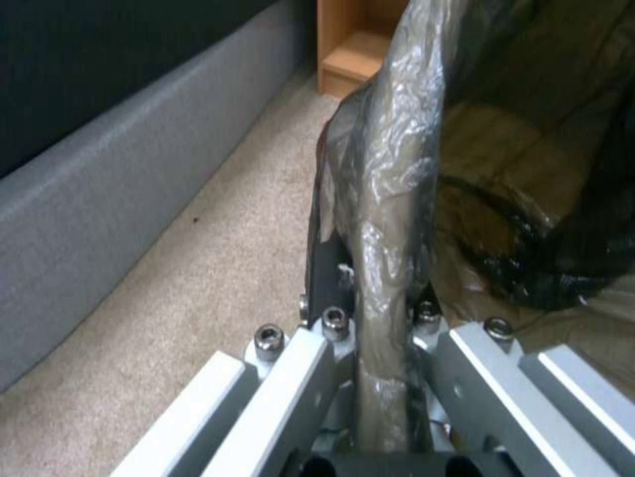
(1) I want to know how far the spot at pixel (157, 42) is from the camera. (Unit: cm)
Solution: 46.8 cm
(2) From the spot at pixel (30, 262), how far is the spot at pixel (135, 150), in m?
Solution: 0.169 m
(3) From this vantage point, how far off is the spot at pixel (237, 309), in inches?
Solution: 20.1 in
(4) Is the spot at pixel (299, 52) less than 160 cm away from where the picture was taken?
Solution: yes
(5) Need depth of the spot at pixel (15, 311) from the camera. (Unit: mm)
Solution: 398 mm
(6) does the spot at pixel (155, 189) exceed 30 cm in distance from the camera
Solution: yes
